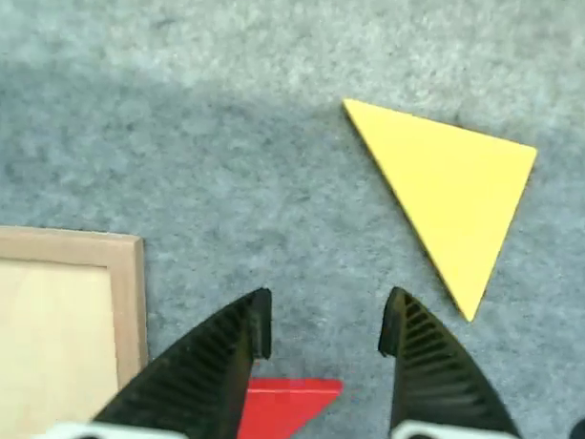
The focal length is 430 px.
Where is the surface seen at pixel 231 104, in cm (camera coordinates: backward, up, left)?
(-15.3, 4.1, 2.2)

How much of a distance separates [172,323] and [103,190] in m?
0.059

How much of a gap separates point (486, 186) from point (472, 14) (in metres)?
0.058

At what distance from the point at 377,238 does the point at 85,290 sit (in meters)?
0.115

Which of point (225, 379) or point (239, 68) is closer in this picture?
point (225, 379)

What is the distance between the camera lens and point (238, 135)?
0.509 ft

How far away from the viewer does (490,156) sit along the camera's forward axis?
0.493 ft

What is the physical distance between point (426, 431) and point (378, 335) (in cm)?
10.1

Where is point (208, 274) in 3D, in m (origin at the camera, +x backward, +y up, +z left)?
(-0.170, -0.022, 0.033)

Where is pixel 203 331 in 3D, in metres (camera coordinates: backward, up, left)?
(-0.102, -0.026, 0.021)

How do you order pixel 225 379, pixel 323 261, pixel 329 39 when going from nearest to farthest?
pixel 225 379
pixel 329 39
pixel 323 261

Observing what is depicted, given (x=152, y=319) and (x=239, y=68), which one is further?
(x=152, y=319)

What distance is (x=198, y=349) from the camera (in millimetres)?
96

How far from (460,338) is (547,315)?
0.035 meters

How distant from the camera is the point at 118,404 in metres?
0.080

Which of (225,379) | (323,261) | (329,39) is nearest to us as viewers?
(225,379)

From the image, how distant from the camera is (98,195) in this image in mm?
163

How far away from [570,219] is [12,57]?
20.8 centimetres

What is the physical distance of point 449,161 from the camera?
0.151m

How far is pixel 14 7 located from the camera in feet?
0.483

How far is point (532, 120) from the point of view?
0.150m

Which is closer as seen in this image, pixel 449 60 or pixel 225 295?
pixel 449 60

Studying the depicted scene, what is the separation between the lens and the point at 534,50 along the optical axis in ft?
0.471
